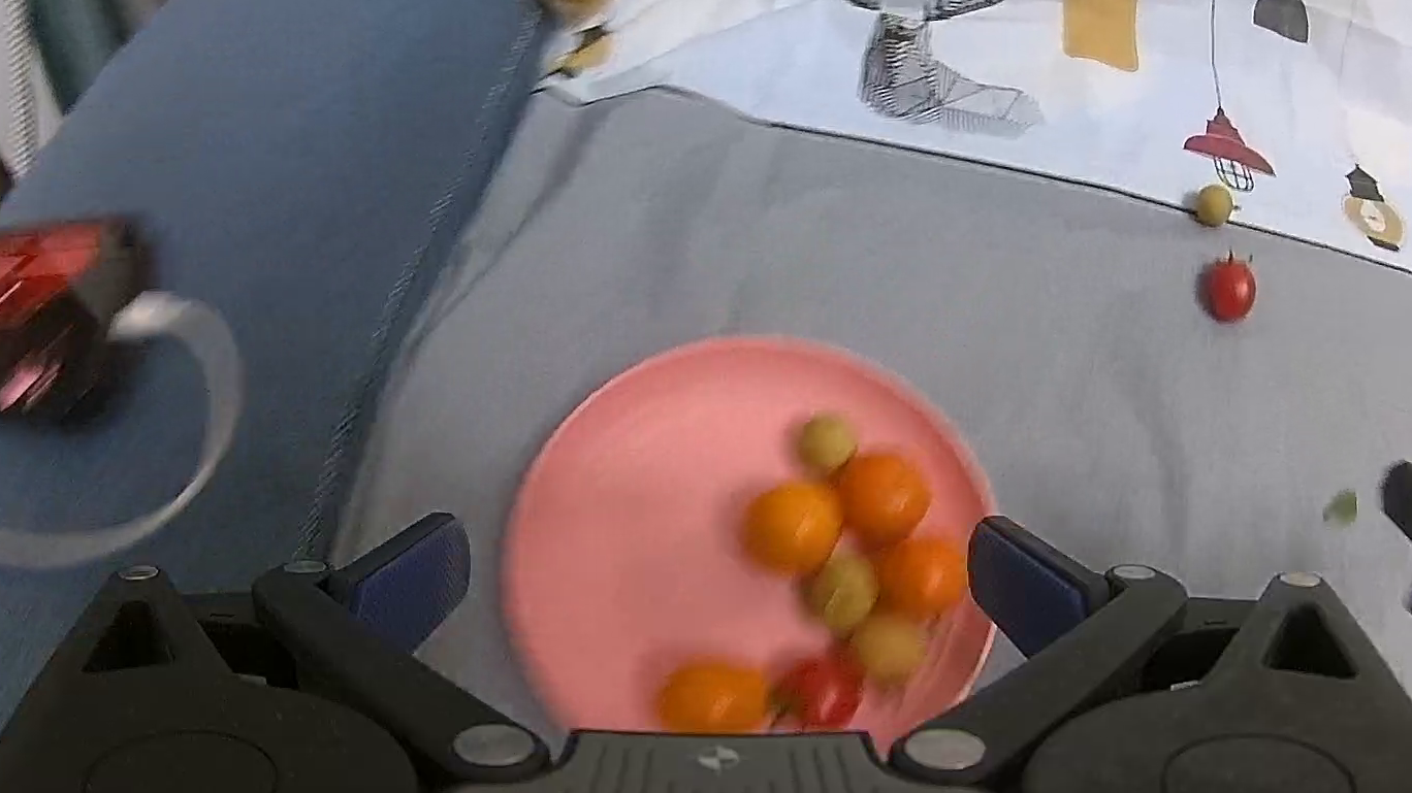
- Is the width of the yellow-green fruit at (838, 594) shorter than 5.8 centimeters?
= Yes
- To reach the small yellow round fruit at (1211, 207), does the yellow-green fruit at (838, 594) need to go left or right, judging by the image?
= right
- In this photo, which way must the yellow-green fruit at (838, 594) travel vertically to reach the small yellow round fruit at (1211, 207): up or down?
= up
